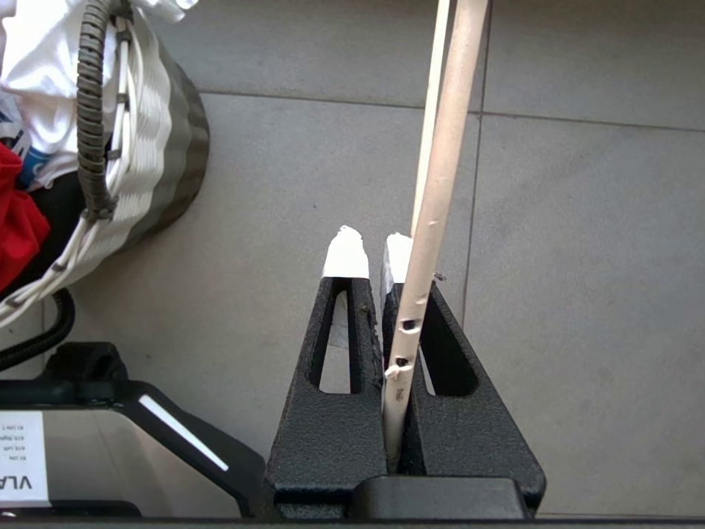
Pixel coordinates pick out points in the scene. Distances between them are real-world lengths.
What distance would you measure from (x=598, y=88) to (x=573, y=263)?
24.9 centimetres

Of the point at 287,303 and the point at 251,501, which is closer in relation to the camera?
the point at 251,501

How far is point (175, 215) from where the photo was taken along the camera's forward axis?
1.942 feet

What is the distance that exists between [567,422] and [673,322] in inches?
8.74

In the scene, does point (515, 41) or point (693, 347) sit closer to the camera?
point (515, 41)

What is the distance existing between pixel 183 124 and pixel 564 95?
0.516m

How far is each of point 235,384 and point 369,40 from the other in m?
0.519

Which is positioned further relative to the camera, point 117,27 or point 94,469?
point 94,469

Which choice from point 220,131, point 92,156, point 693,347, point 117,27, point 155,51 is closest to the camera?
point 92,156

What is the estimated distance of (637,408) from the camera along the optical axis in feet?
2.505

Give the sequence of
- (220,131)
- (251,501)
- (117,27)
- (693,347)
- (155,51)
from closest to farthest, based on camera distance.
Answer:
1. (117,27)
2. (155,51)
3. (251,501)
4. (220,131)
5. (693,347)

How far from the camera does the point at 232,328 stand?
685 mm

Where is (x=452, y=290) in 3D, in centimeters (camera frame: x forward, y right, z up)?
(70.5, 14.4, -3.8)

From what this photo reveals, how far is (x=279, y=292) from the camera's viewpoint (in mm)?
685

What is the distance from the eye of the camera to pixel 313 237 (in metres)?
0.679

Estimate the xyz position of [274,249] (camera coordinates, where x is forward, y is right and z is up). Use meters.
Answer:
(0.676, -0.112, 0.022)

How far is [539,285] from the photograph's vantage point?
2.364 ft

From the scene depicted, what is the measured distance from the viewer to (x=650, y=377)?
759 millimetres

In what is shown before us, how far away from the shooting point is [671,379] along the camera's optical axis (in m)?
0.762

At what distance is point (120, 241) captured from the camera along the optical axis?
1.366 ft

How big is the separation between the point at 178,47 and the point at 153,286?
12.86 inches

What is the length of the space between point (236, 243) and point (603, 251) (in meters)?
0.538

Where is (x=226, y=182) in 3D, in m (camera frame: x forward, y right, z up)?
(0.657, -0.175, 0.114)
